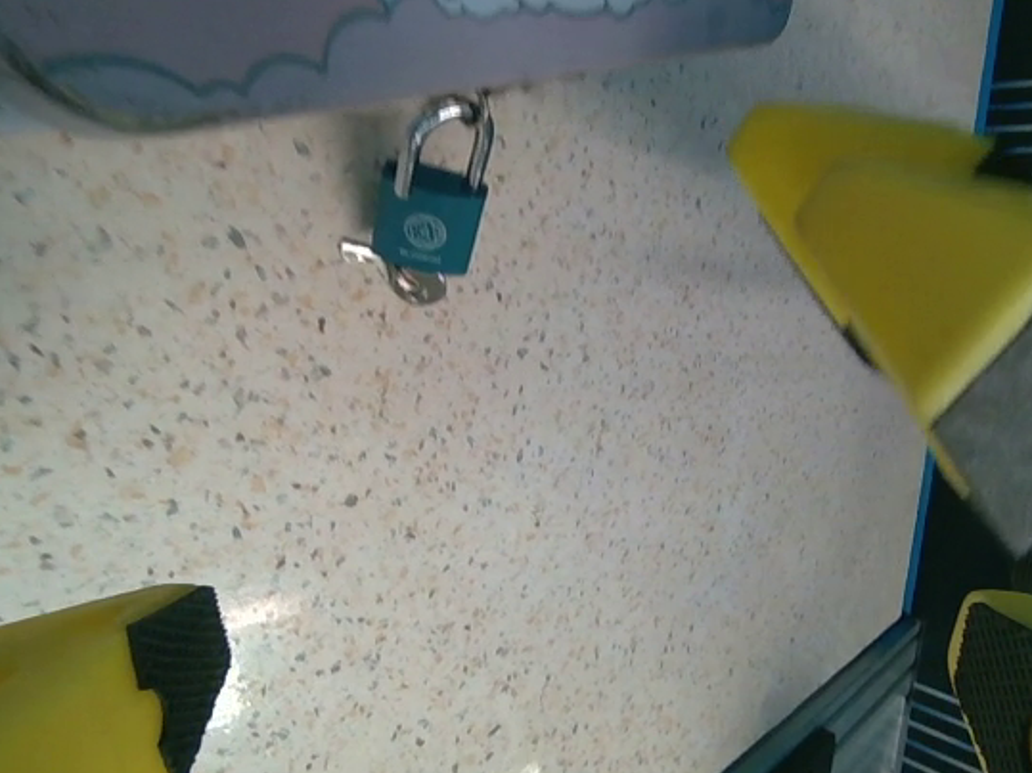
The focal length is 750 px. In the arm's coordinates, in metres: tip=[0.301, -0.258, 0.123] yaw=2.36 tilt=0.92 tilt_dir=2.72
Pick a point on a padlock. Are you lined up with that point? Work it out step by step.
Padlock: at (429, 209)
Going straight down, the gripper lands at: (190, 447)
Gap right in the image ≈ 0.050 m
Gap up in the image ≈ 0.051 m
Image right, in the arm's axes = (cos(yaw), sin(yaw)) = (cos(2.36), sin(2.36)) = (-0.710, 0.704)
Image up, in the arm's axes = (-sin(yaw), cos(yaw)) = (-0.704, -0.710)
Move = gap right * image right + gap up * image up = 0.050 * (-0.710, 0.704) + 0.051 * (-0.704, -0.710) = (-0.071, -0.001) m
Goal = tip + move = (0.301, -0.258) + (-0.071, -0.001) = (0.230, -0.259) m
Length of the move = sqrt((-0.071)^2 + (-0.001)^2) = 0.071 m
Lined up (within 0.02 m)? 0.071 >= 0.02, so no
